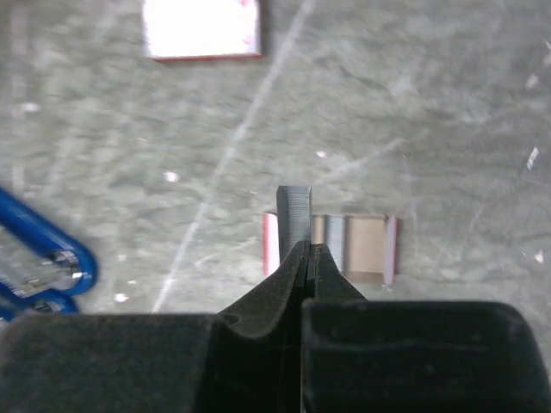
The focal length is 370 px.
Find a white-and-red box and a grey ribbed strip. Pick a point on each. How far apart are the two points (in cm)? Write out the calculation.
White-and-red box: at (195, 29), depth ≈ 21.1 cm
Grey ribbed strip: at (294, 195), depth ≈ 14.1 cm
Gap across the image ≈ 11.5 cm
Depth gap = 21.1 − 14.1 = 7.0 cm
Straight-line distance = √(gap across the image² + depth gap²) = √(11.5² + 7.0²) = 13.5 cm
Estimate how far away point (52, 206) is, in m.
0.256
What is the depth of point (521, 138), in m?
0.198
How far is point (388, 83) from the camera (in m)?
0.206
